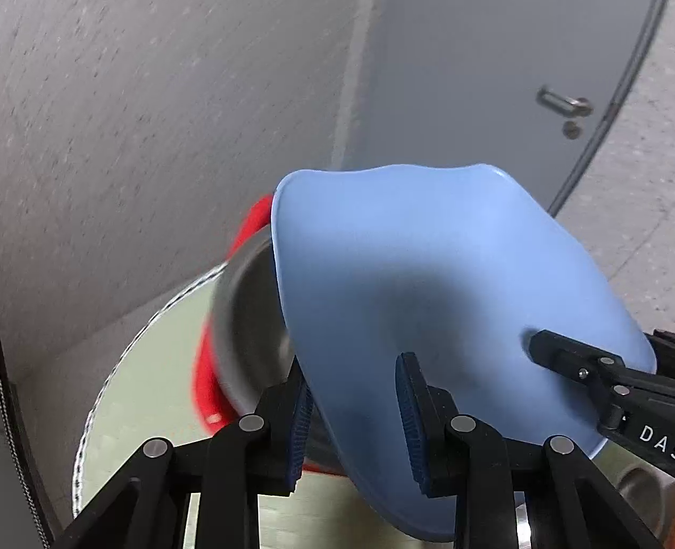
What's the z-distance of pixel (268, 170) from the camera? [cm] 130.2 centimeters
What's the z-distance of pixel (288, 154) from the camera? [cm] 131.1 centimeters
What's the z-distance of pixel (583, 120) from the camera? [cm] 67.4 centimeters
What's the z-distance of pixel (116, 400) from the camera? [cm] 22.8 centimeters
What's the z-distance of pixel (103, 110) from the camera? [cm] 75.0 centimeters
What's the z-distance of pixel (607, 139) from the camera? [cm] 62.4 centimeters
